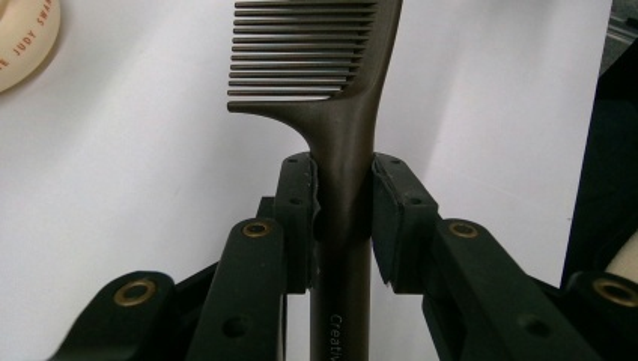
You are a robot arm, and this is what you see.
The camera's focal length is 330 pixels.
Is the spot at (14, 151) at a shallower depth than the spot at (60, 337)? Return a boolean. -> False
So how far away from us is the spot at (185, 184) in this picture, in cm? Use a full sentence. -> Seen from the camera, the spot at (185, 184) lies at a depth of 17.1 cm.
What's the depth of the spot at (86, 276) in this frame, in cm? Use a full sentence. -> The distance from the camera to the spot at (86, 276) is 15.6 cm.
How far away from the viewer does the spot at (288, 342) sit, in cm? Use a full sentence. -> The spot at (288, 342) appears at a camera distance of 15.2 cm.
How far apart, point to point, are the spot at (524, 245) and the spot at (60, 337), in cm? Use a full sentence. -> As the crow flies, the spot at (524, 245) to the spot at (60, 337) is 23.0 cm.
